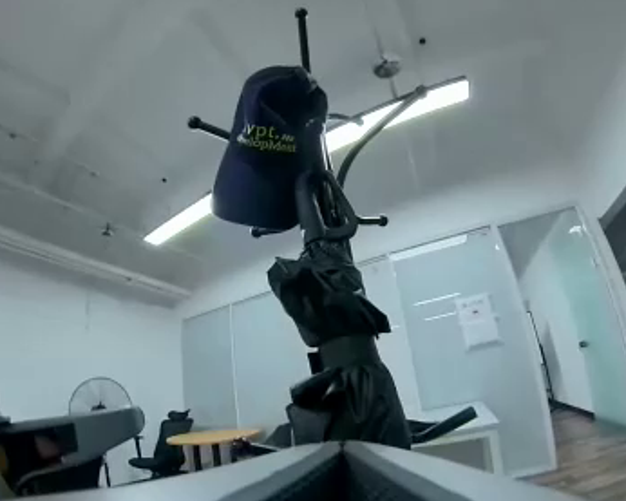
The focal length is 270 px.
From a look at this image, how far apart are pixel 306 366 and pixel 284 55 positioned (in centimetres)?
312.2

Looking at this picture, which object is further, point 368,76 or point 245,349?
point 245,349

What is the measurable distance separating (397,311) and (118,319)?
3.709 metres

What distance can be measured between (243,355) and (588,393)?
14.246 feet

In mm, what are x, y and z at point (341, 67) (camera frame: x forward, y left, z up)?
(2493, -235, 1791)

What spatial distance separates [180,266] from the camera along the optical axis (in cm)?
449.3

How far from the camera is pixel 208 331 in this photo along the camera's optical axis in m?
3.753

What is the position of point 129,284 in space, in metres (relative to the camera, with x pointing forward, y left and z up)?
(3.471, 2.566, -0.391)

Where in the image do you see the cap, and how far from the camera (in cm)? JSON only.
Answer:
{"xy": [270, 161], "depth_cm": 34.0}

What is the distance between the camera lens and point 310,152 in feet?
1.146

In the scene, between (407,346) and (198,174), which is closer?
(407,346)

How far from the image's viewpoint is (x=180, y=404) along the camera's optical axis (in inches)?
139.20

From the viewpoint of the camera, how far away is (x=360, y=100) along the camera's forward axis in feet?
9.184

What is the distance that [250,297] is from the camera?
3.622 metres

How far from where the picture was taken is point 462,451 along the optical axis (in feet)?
5.850

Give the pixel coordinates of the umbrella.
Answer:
(330, 315)

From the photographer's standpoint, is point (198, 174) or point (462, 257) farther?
point (198, 174)

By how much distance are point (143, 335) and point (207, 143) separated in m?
2.779

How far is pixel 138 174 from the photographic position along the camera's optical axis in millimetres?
3207
